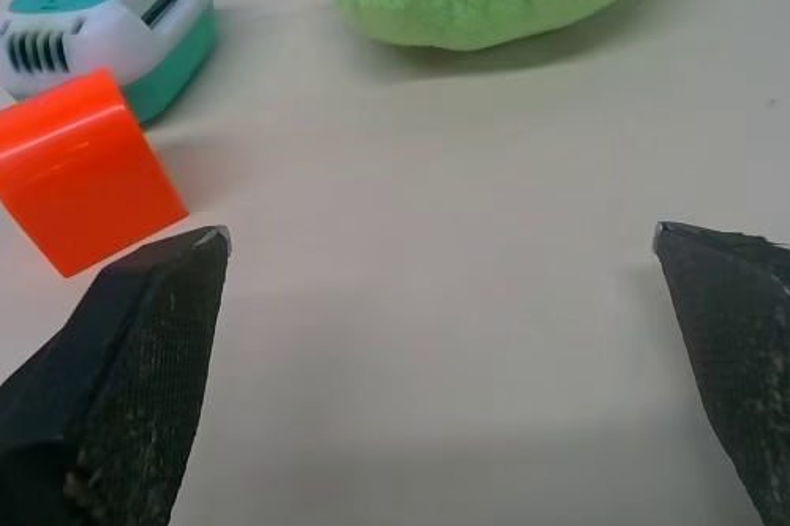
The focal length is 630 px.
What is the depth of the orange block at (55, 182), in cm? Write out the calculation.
True size ≈ 3.2 cm
Edge pixels: (7, 208), (144, 136)
Size in pixels = √((144 - 7)² + (208 - 136)²) = 155 px
Depth = focal length × true size / size in pixels = 630 × 3.2 / 155 = 13.0 cm
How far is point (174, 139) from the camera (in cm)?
18.2
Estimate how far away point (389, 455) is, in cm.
9.7
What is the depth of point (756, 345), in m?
0.073
